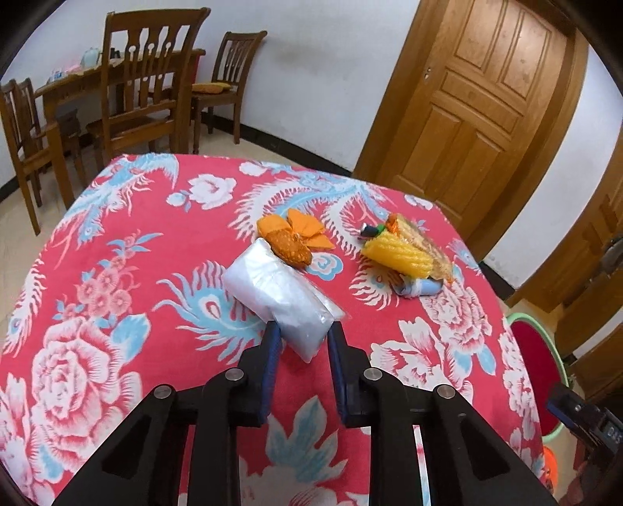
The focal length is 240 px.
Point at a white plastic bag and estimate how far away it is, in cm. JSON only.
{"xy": [267, 285], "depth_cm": 12.9}
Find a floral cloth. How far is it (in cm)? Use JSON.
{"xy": [124, 306], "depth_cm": 14.0}
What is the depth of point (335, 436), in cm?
12.4
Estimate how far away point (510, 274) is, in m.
1.108
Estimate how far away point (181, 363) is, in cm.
13.0
